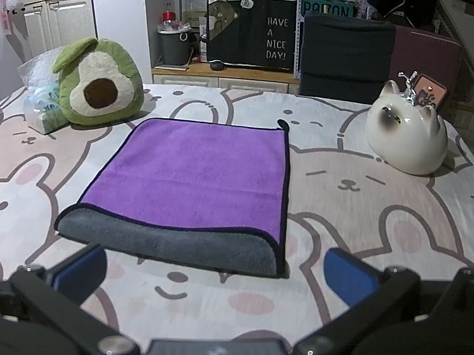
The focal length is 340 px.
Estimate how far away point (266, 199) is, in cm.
47.1
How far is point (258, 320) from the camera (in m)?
0.323
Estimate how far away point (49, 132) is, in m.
0.648
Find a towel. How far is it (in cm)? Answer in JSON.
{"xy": [198, 177], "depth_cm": 51.2}
